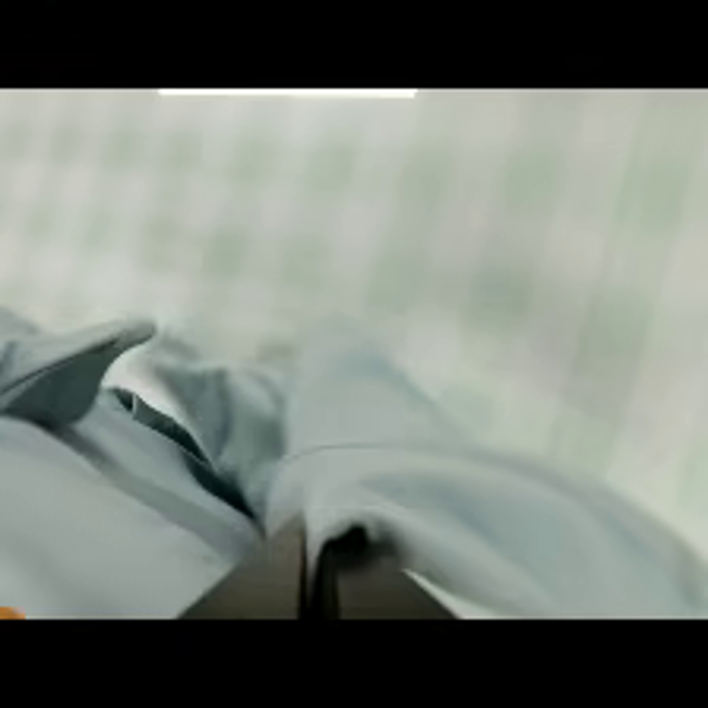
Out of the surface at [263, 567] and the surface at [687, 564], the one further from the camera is the surface at [687, 564].
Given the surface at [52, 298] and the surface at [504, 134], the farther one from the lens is the surface at [52, 298].
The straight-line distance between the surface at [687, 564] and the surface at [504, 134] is 308 mm.
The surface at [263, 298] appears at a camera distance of 583 mm.
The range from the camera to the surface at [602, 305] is 465 mm.
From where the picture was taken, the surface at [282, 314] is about 572 mm away.
